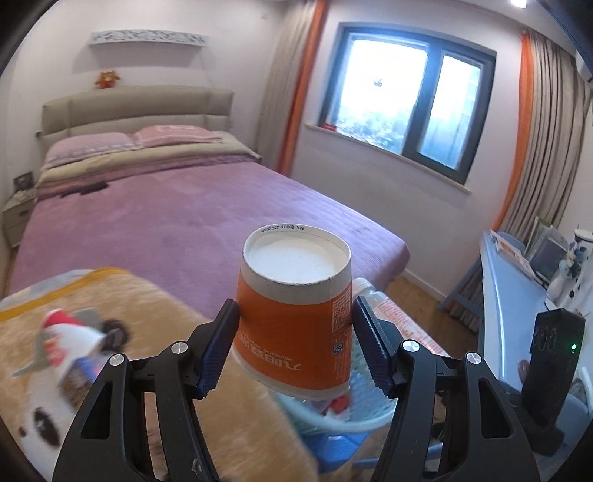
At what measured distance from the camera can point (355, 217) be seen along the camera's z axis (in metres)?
1.236

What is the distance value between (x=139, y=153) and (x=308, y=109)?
5.390 feet

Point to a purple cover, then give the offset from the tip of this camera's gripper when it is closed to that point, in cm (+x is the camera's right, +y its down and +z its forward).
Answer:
(178, 222), offset (-45.6, -12.4, 66.0)

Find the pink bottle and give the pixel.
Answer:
(392, 315)

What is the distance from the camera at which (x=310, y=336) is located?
0.097 meters

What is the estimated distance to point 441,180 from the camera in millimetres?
1414

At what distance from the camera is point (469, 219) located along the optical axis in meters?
1.327

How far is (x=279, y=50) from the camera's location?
1.847 meters

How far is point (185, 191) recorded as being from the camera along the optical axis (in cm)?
103.0

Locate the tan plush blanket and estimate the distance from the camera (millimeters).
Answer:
(155, 318), 239 millimeters

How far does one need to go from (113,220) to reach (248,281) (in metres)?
0.931

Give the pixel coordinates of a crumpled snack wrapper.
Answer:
[70, 349]

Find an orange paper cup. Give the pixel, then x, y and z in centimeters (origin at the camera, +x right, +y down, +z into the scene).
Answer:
(294,326), at (-0.1, 3.6, 9.6)

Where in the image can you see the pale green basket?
(355,419)

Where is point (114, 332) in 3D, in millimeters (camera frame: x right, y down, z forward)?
(-226, 107, 199)

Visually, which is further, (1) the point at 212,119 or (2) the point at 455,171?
(1) the point at 212,119

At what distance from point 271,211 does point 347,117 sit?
1.513m

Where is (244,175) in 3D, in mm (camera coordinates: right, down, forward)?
(-350, -464, 1435)

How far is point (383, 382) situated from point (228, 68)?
8.710 feet

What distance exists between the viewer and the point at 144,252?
23.75 inches

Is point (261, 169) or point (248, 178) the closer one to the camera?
point (248, 178)

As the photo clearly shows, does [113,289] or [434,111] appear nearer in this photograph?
[113,289]

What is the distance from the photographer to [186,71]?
1.496 meters
